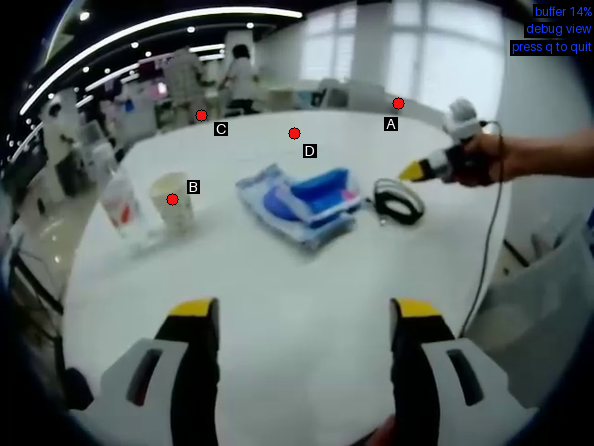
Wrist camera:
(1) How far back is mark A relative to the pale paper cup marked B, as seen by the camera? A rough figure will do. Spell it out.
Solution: one thousand eight hundred twenty-three millimetres
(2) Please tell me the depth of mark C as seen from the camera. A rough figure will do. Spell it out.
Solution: two thousand one hundred twenty-two millimetres
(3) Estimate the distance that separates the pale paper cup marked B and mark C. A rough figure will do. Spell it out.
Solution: two thousand six hundred five millimetres
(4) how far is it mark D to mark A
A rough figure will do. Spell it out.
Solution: two thousand two hundred twenty-one millimetres
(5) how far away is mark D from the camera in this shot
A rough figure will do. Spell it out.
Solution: six hundred ninety-seven millimetres
